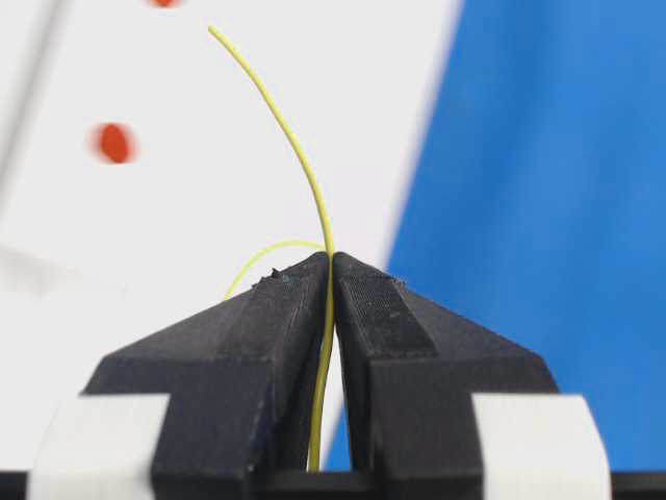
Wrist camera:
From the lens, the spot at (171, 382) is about 72 mm away.
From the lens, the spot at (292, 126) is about 267 mm away.
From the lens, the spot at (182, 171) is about 246 mm away.
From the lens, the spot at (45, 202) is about 231 mm away.
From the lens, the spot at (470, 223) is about 292 mm away.
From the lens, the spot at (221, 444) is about 64 mm away.
